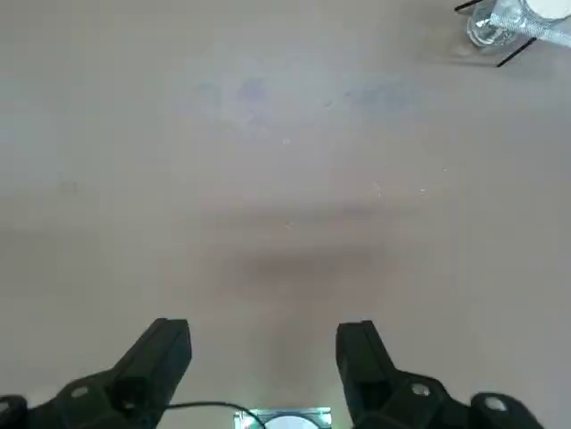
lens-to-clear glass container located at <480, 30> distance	0.543 m
